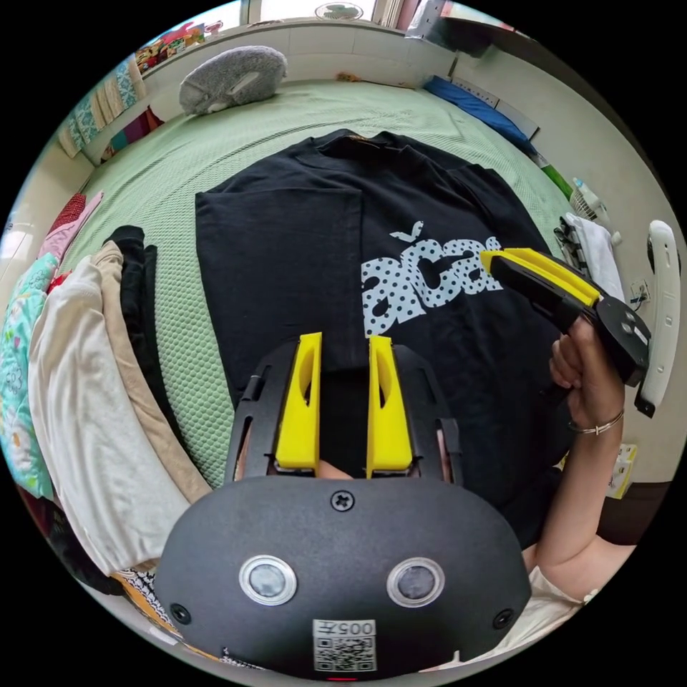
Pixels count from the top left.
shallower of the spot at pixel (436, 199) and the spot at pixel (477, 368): spot at pixel (477, 368)
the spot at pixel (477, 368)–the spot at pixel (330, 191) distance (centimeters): 29.0
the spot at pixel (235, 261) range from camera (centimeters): 19.2
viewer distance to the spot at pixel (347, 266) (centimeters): 21.0
